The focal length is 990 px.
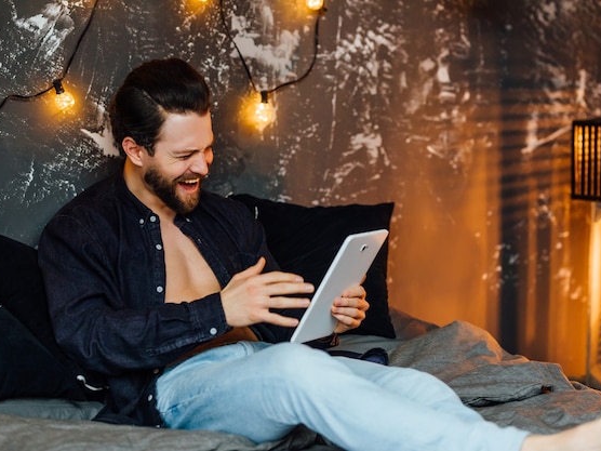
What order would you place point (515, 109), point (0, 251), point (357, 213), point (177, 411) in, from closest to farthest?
1. point (177, 411)
2. point (0, 251)
3. point (357, 213)
4. point (515, 109)

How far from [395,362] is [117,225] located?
742 millimetres

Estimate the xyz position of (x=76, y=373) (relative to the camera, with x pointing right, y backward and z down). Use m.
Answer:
(-0.48, -2.08, 0.31)

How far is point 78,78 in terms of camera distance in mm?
2665

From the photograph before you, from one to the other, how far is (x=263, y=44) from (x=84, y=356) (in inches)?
53.4

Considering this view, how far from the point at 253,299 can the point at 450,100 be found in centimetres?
173

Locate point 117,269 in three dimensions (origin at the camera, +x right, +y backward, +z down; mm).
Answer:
(-400, -2146, 97)

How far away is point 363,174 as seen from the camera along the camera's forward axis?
326 cm

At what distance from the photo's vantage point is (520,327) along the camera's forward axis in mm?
3683

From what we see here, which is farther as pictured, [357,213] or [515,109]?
[515,109]

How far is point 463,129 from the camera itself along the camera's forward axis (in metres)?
3.44

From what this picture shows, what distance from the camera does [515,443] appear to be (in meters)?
1.55

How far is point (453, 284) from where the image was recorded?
11.5 ft

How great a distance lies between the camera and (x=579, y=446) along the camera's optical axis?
156cm

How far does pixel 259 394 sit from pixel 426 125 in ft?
5.96

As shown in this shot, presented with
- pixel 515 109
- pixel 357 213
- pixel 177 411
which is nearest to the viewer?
pixel 177 411

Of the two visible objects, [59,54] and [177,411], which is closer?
[177,411]

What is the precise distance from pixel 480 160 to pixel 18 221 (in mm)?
1663

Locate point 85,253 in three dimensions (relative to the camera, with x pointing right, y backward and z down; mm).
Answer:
(-453, -2075, 59)

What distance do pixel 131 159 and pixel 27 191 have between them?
0.47m

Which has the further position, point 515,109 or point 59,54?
point 515,109

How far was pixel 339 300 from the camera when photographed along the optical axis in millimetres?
2089

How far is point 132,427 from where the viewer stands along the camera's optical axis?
1729 millimetres
